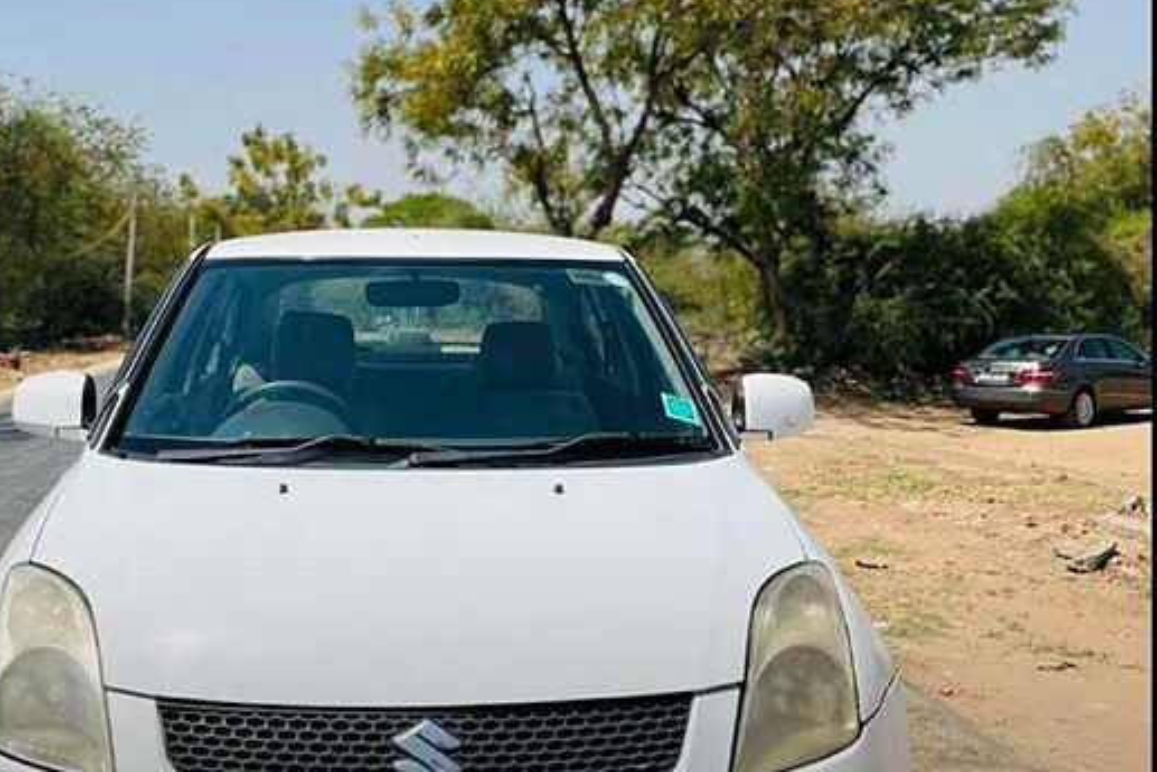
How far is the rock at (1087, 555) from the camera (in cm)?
901.6
